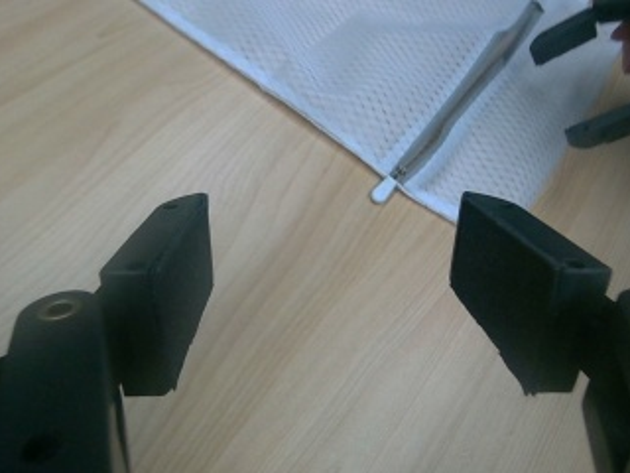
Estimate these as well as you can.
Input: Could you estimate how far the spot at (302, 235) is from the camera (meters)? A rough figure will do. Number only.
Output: 0.26
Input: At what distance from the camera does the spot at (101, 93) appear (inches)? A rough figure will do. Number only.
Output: 11
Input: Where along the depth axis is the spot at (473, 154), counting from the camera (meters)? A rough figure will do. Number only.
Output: 0.31
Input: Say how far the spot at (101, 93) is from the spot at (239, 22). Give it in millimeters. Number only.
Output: 115
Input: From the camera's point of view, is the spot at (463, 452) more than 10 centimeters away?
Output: Yes.
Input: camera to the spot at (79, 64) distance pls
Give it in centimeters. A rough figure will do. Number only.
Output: 28
